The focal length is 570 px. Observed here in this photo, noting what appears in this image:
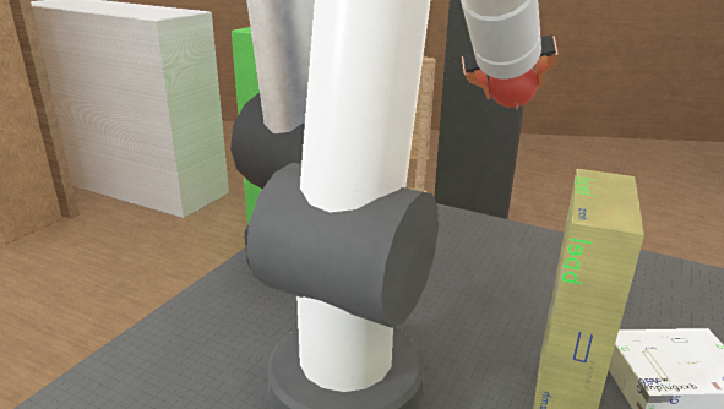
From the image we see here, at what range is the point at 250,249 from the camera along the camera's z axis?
0.366m

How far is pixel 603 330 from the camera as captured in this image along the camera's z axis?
1.162 ft

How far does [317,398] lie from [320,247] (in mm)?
118

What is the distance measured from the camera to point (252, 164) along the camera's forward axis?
56.3 centimetres

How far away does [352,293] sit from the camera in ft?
1.113

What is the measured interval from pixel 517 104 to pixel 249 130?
1.113ft

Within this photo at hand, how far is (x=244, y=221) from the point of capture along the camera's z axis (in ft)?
8.240

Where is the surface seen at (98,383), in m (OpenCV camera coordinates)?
(-0.205, 0.140, 0.450)

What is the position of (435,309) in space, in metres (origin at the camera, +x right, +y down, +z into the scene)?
(0.070, 0.100, 0.542)

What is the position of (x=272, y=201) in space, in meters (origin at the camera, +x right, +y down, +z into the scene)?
(-0.056, -0.002, 0.361)

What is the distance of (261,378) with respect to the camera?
0.456 meters

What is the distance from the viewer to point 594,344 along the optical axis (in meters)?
0.361

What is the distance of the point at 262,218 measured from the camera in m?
0.360

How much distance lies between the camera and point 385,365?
1.330 feet
